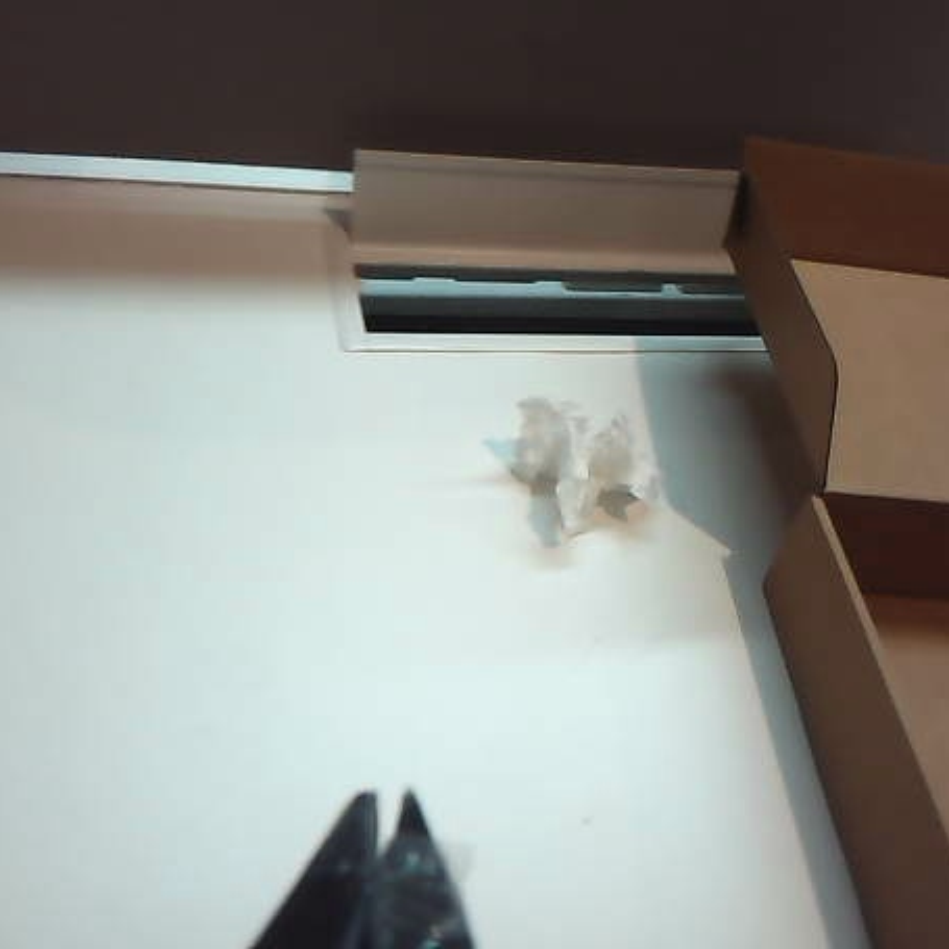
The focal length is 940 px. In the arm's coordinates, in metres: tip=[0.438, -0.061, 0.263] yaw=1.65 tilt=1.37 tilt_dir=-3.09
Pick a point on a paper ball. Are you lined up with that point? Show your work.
Paper ball: pixel (574, 459)
Going straight down, the gripper lands: below the image
Gap right in the image ≈ 0.078 m
Gap up in the image ≈ 0.290 m
Image right, in the arm's axes = (cos(yaw), sin(yaw)) = (cos(1.65), sin(1.65)) = (-0.079, 0.997)
Image up, in the arm's axes = (-sin(yaw), cos(yaw)) = (-0.997, -0.079)
Move = gap right × image right + gap up × image up = 0.078 × (-0.079, 0.997) + 0.290 × (-0.997, -0.079) = (-0.295, 0.055) m
Target = tip + move = (0.438, -0.061) + (-0.295, 0.055) = (0.143, -0.006) m
Distance to move = √((-0.295)² + 0.055²) = 0.300 m
Lined up (within 0.02 m)? 0.300 ≥ 0.02, so no
